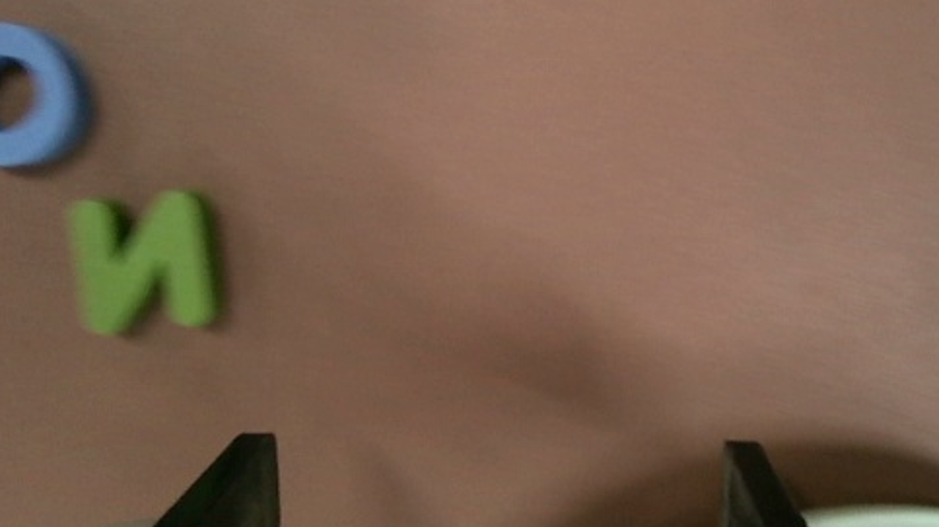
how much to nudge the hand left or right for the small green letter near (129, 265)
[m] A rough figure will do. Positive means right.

-0.09

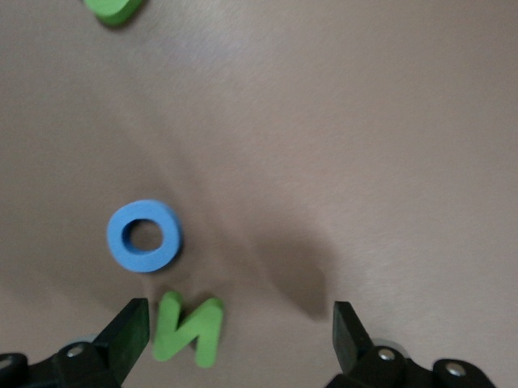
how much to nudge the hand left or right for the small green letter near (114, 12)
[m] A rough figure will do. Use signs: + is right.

-0.05

